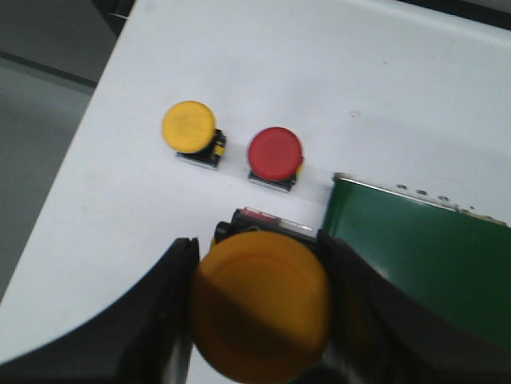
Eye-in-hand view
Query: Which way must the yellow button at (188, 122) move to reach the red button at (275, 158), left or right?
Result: Right.
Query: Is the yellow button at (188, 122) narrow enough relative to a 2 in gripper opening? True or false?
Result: True.
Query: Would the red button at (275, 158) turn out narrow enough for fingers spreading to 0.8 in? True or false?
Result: False.
